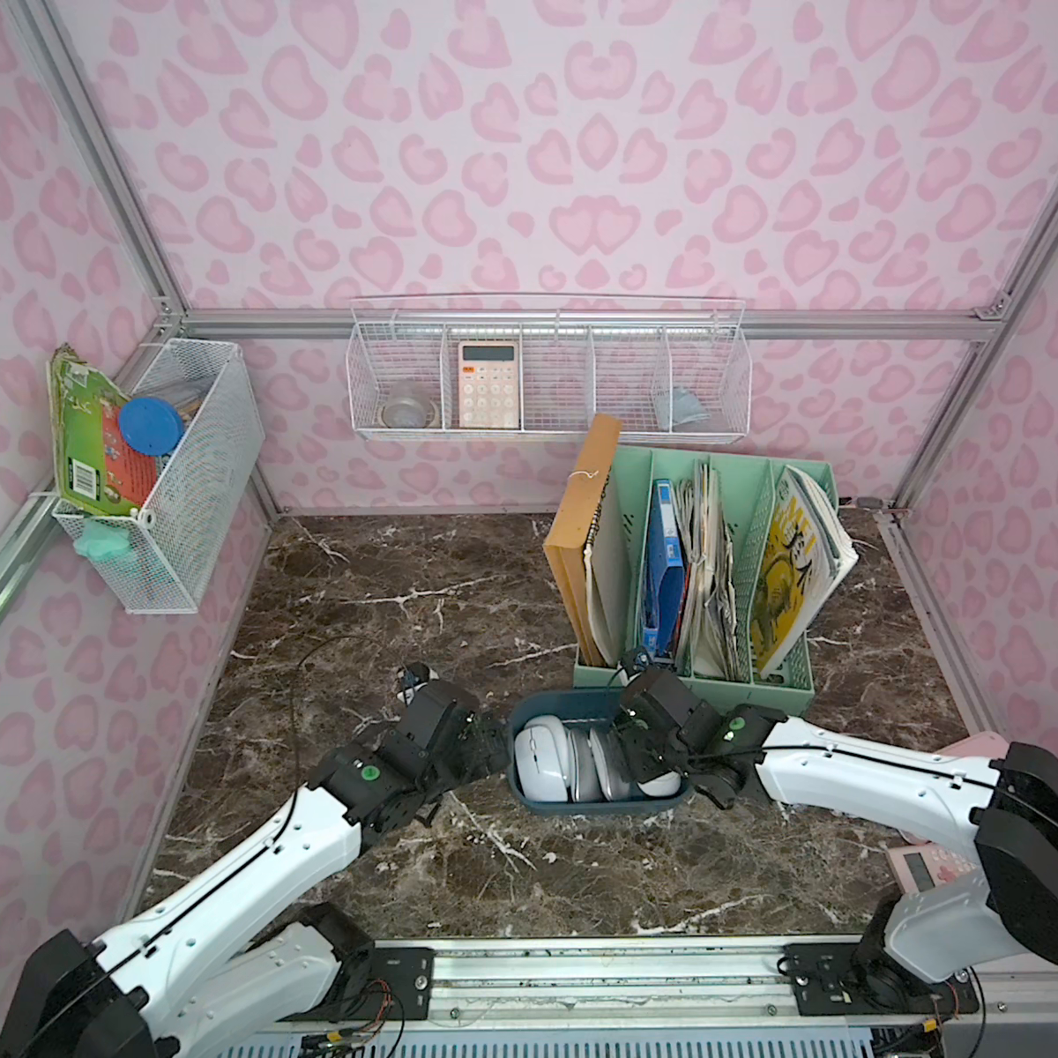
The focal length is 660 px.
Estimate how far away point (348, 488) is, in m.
1.235
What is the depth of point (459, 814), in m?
0.876
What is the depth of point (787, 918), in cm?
79.3
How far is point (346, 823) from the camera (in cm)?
53.0
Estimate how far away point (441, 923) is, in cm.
79.3
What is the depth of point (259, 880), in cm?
48.2
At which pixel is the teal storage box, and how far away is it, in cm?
(569, 703), 95.1 cm
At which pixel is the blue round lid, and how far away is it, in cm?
(150, 426), 76.1 cm
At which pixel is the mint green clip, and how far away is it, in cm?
(101, 540), 64.2 cm
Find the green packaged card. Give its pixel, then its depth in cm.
(96, 469), 70.7 cm
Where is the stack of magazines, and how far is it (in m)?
(710, 541), 0.894 m
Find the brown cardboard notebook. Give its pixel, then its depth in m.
(565, 546), 0.734 m
